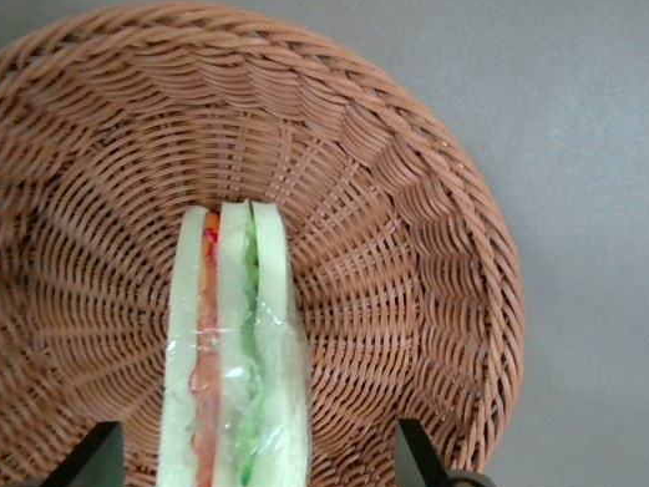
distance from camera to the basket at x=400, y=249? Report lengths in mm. 247 millimeters
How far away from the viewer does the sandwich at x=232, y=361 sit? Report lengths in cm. 18.8 centimeters
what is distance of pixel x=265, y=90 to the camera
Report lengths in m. 0.210 meters
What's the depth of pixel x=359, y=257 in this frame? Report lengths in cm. 24.6 centimeters
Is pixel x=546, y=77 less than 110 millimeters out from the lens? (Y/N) N
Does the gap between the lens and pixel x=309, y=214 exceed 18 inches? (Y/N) N
